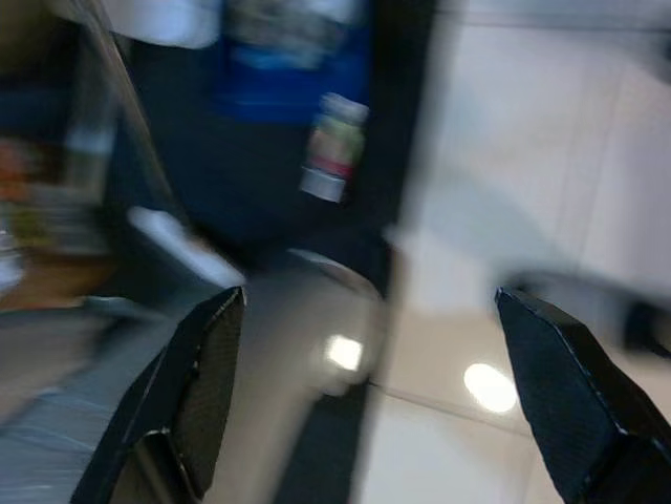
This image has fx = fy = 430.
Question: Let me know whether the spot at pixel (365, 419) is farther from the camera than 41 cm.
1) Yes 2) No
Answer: 1

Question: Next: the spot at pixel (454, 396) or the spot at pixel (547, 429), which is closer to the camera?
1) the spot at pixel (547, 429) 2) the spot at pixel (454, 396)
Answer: 1

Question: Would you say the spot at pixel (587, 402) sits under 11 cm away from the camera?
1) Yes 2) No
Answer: 1

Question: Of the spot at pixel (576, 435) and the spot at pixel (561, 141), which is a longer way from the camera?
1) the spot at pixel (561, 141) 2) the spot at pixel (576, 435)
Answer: 1

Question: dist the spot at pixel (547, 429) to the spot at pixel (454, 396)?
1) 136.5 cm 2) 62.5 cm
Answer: 2

